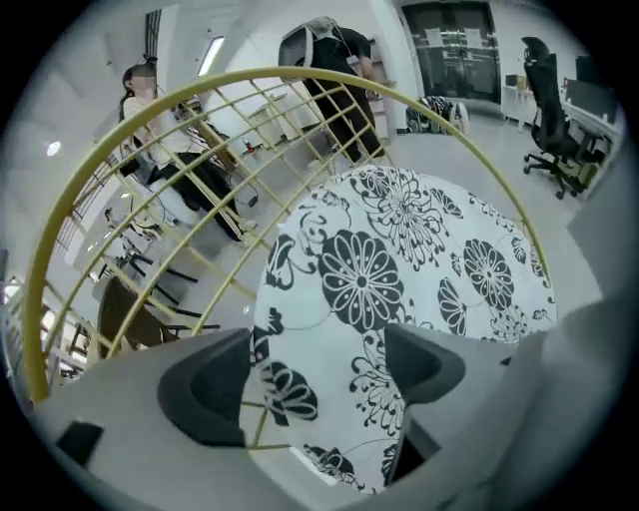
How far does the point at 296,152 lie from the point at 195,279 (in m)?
1.77

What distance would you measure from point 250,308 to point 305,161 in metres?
1.77

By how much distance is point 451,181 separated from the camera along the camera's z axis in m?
0.80

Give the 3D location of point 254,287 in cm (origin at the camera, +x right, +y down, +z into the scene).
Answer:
(-41.8, 22.7, 92.9)

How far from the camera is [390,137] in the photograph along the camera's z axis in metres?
1.41

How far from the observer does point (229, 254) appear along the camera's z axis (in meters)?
1.25

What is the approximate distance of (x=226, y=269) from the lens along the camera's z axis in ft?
3.71

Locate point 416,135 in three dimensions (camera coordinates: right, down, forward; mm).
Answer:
(1236, -1484, 1404)

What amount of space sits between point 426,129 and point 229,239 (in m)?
2.69

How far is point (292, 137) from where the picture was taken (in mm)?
2108

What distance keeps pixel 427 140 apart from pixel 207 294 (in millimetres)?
2693

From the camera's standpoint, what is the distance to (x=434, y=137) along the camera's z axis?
4.115 feet

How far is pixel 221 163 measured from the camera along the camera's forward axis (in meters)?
2.45

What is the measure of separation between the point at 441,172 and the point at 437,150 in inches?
19.36

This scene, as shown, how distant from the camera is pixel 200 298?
40.89 inches

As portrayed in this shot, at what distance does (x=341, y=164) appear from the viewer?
1.44 metres

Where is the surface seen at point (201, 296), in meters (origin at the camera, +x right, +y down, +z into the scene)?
(-0.977, 0.366, 1.052)
